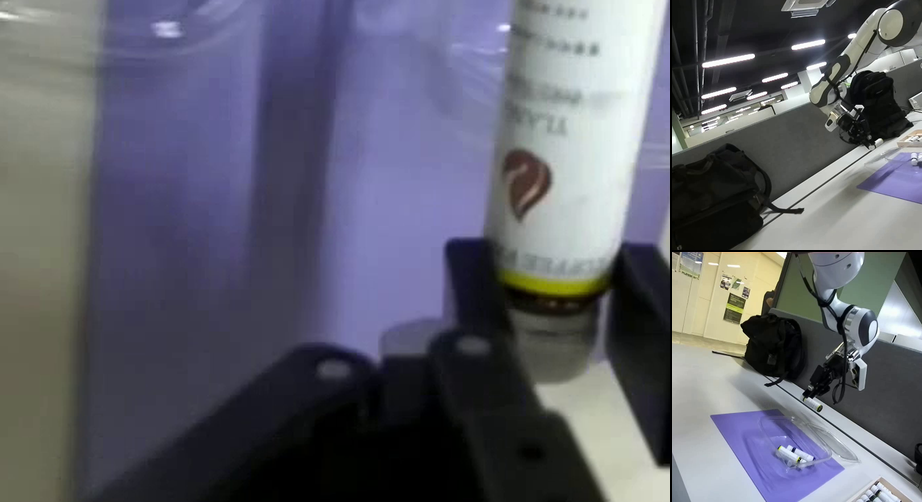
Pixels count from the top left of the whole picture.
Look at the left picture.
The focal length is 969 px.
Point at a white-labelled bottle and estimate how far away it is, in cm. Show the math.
Pixel: (580, 103)
Edges: (496, 139), (637, 157)
Size in pixels = sqrt((637 - 496)**2 + (157 - 139)**2) = 142 px
Actual size ~ 2.3 cm
Depth = focal length * actual size / size in pixels = 969 * 2.3 / 142 = 15.7 cm
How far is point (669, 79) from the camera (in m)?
0.38
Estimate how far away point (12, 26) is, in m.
0.22
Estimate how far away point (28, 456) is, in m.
0.26
